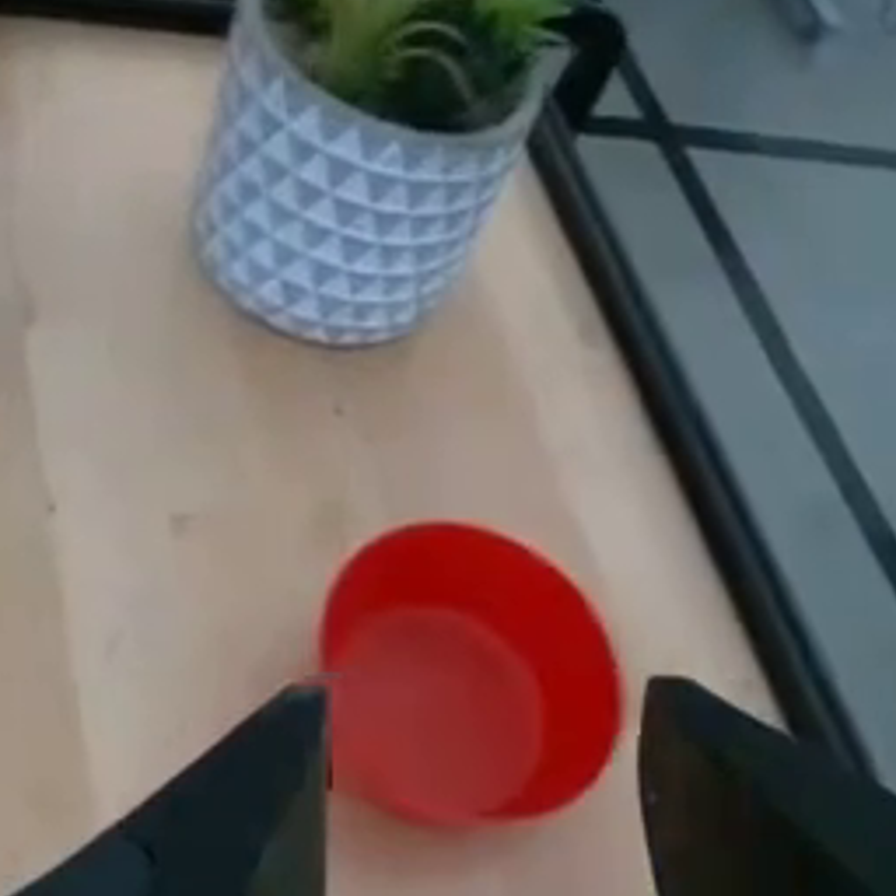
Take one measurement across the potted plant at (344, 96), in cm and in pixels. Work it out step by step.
Real size ≈ 12.4 cm
Edge pixels: (229, 43), (508, 172)
Size in pixels = √((508 - 229)² + (172 - 43)²) = 307 px
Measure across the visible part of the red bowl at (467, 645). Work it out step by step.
Real size ≈ 11.3 cm
Edge pixels: (454, 524), (485, 819)
Size in pixels = √((485 - 454)² + (819 - 524)²) = 297 px
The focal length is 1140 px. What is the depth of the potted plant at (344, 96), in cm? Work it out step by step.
Depth = focal length · real size / size in pixels = 1140 · 12.4 / 307 = 46.0 cm
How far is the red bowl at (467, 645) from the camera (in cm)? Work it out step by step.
Depth = focal length · real size / size in pixels = 1140 · 11.3 / 297 = 43.4 cm
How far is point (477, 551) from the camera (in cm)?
44.5
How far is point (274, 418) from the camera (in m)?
0.50
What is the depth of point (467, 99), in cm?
43.8
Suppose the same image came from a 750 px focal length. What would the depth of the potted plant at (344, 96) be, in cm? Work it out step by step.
Depth = focal length · real size / size in pixels = 750 · 12.4 / 307 = 30.3 cm
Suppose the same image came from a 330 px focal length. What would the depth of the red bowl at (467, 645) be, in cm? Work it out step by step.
Depth = focal length · real size / size in pixels = 330 · 11.3 / 297 = 12.6 cm
